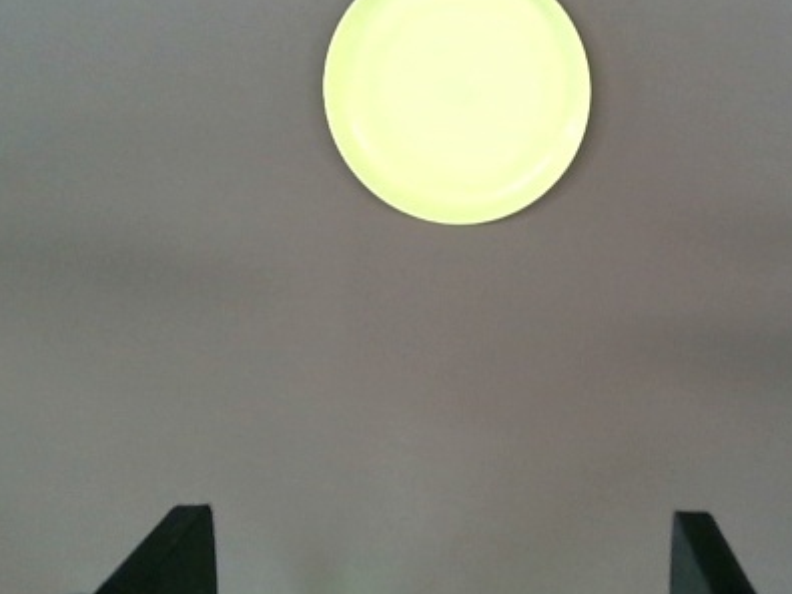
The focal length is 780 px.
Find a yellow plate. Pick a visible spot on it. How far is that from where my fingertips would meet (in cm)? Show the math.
Where the fingertips would meet: pixel (451, 530), depth: about 16.4 cm
Yellow plate: pixel (454, 73), depth: about 54.7 cm
Ahead = object depth - fingertip depth = 54.7 - 16.4 = 38.3 cm
Right of the fingertips: about -2.3 cm
Down from the fingertips: about -18.3 cm
Total distance = sqrt(ahead^2 + right^2 + down^2) = sqrt(38.3^2 + (-2.3)^2 + (-18.3)^2) = 42.5 cm
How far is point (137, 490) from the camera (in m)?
0.66
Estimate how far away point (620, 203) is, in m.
0.57
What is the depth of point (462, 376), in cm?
61.9
